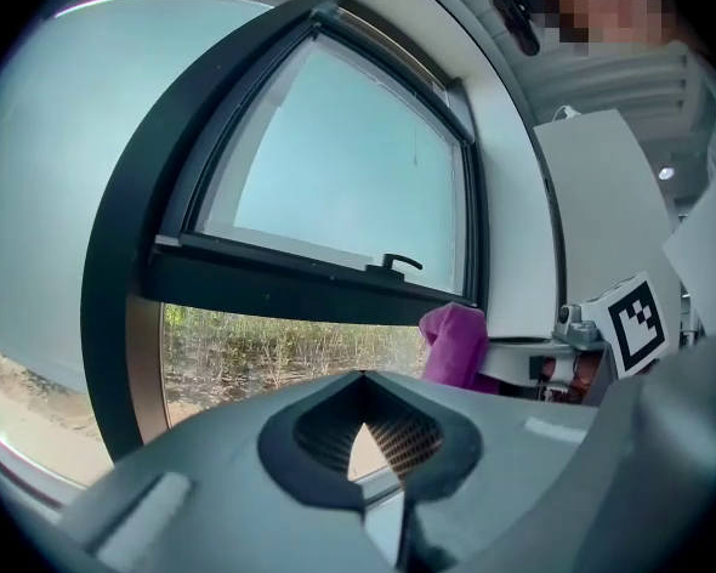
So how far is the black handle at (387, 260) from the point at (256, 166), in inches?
about 13.6 in

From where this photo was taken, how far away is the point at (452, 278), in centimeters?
about 64.5 cm

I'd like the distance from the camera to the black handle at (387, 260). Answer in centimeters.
about 43.1 cm

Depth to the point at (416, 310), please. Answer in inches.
about 17.9 in

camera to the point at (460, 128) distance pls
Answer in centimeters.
about 61.9 cm

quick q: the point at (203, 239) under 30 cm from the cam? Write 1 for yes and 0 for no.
1

